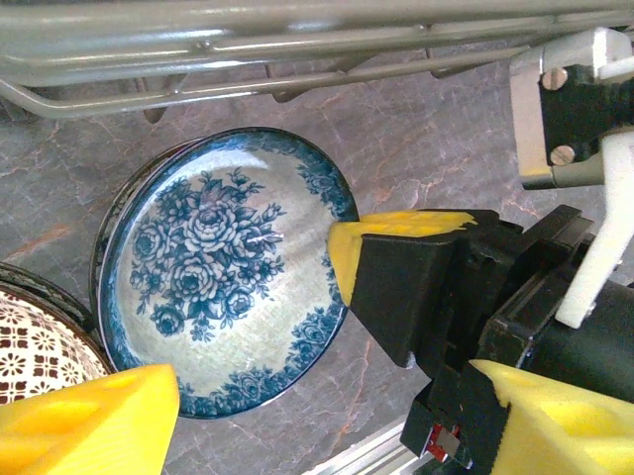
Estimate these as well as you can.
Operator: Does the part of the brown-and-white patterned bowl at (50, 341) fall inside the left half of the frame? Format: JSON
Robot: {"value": "yes"}
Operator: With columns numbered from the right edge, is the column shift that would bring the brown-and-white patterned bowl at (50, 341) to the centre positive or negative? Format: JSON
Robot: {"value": "negative"}
